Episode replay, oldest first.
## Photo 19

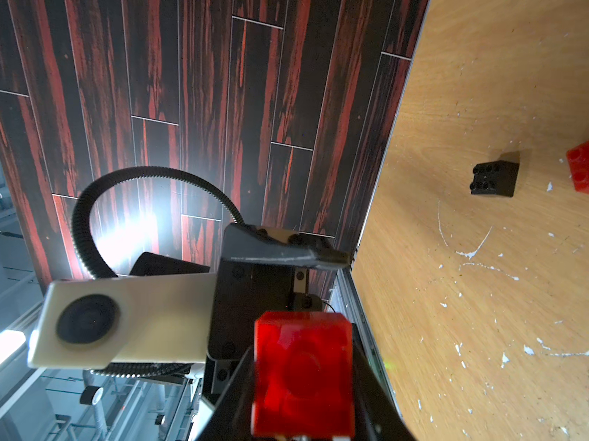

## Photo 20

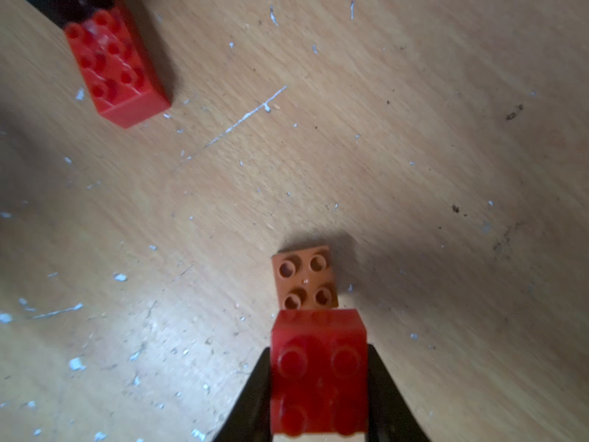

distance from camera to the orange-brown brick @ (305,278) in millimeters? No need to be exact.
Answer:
Around 130 millimeters.
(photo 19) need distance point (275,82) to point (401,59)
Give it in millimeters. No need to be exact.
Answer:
Around 283 millimeters.
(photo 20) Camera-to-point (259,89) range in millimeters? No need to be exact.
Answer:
Around 156 millimeters.
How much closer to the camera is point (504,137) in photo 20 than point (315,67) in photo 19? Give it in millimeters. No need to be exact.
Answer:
413 millimeters.
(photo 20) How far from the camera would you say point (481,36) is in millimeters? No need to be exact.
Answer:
Around 151 millimeters.
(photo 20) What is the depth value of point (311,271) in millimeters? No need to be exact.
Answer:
Around 129 millimeters.
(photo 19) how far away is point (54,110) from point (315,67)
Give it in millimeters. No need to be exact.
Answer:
Around 672 millimeters.
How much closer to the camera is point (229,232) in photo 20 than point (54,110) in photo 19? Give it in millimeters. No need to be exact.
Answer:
481 millimeters.
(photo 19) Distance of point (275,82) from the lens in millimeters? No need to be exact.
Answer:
Around 578 millimeters.
